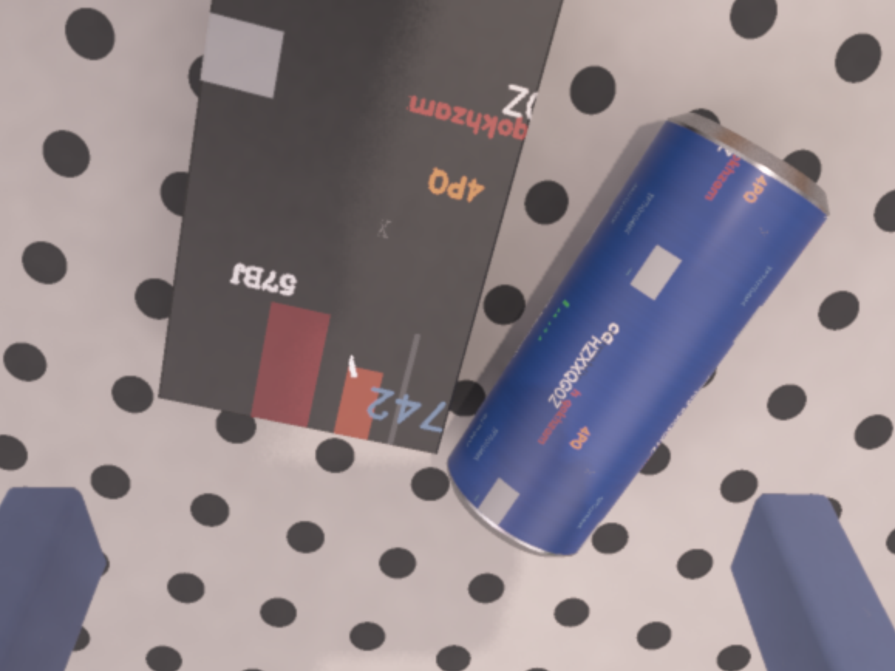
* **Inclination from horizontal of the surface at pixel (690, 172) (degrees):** 49°
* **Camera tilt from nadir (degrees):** 20°
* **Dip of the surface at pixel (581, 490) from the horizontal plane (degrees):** 10°
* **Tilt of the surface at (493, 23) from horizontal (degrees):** 0°
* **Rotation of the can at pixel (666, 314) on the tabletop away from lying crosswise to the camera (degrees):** 60°
